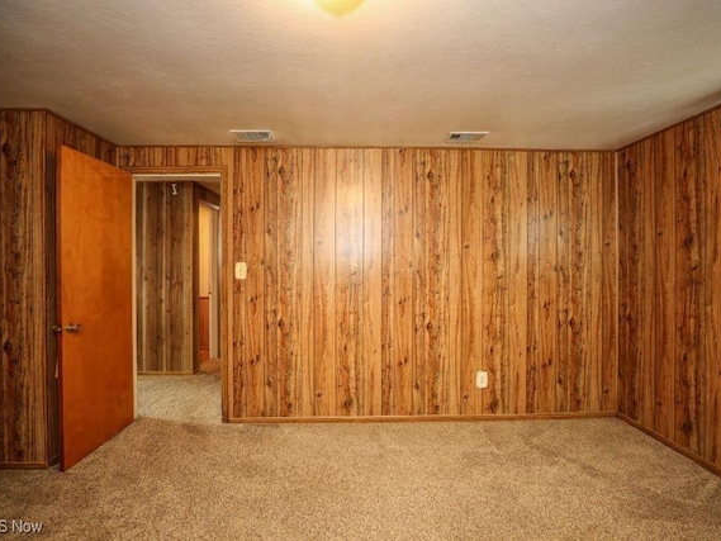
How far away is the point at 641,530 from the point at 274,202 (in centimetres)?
325

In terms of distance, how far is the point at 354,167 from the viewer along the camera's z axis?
3333 millimetres

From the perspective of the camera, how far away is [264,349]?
3352mm

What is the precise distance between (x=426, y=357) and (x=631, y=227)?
2071mm

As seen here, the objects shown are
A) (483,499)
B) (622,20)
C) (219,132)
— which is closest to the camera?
(622,20)

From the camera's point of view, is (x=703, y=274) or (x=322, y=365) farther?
(x=322, y=365)

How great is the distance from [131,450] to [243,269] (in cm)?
155

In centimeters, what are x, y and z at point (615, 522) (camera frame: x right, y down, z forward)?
(133, 132, 193)

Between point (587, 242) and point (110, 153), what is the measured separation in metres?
4.22

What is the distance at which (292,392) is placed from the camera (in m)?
3.34

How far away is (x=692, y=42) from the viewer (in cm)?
168

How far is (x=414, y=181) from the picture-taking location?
333 cm

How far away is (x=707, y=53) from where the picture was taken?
69.5 inches

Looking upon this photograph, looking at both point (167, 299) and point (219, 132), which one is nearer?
point (219, 132)

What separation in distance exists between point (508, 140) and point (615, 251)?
1421 mm

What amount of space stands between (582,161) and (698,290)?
1429mm

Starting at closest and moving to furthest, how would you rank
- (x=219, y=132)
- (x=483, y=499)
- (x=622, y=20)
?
(x=622, y=20)
(x=483, y=499)
(x=219, y=132)

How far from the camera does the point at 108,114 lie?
2688mm

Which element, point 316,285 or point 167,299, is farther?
point 167,299

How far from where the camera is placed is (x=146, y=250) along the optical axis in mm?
5081

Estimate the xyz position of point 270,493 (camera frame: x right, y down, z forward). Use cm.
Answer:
(-52, 131, 227)

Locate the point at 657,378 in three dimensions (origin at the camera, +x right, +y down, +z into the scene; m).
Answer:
(2.30, 0.84, 2.85)

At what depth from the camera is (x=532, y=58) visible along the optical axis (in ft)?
6.07
